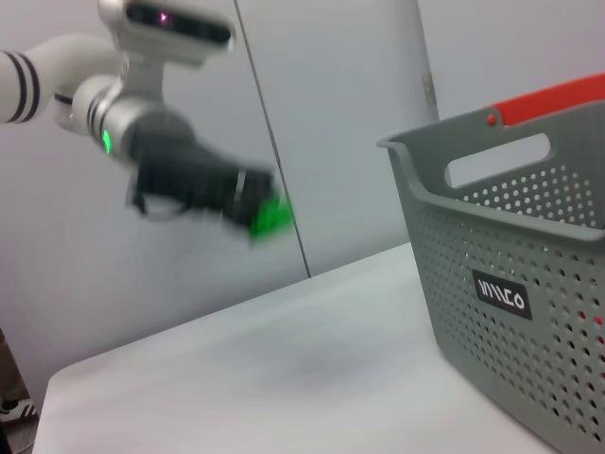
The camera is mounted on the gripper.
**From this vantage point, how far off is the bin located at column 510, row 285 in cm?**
33.9 cm.

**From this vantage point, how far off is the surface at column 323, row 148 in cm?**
80.7 cm.

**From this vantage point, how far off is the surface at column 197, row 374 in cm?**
60.4 cm.

